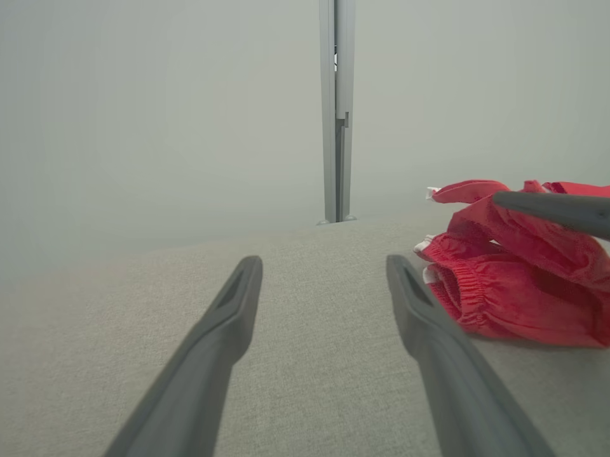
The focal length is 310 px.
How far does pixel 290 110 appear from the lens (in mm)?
691

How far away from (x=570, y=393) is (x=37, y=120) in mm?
864

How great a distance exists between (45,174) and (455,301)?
0.776 meters

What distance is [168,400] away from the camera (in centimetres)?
5.7

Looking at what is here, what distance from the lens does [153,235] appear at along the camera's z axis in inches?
29.45

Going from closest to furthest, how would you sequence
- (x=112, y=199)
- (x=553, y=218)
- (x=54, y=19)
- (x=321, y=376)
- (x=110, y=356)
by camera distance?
(x=553, y=218) → (x=321, y=376) → (x=110, y=356) → (x=54, y=19) → (x=112, y=199)

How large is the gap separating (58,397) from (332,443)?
201 mm

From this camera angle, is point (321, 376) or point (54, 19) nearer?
point (321, 376)

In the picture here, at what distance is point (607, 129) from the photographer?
83.8 centimetres

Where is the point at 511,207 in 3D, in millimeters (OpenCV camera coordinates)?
(145, -15, 207)

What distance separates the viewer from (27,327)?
1.010 feet

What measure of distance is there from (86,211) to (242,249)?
47.5 cm

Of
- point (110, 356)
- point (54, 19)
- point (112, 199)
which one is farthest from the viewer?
point (112, 199)

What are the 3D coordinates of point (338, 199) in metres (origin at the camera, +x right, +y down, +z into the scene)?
(0.090, -0.075, 0.813)

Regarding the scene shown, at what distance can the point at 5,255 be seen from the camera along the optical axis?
2.301 feet

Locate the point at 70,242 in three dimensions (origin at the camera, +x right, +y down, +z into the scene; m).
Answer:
(-0.516, 0.031, 0.716)

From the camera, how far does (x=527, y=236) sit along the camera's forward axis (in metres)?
0.217

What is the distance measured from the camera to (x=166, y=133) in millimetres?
663

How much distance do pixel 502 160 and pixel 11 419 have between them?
1027 mm

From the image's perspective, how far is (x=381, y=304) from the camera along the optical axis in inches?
11.21

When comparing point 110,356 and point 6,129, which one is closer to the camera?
point 110,356

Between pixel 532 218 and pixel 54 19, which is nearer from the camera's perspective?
pixel 532 218

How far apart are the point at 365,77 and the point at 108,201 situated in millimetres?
619
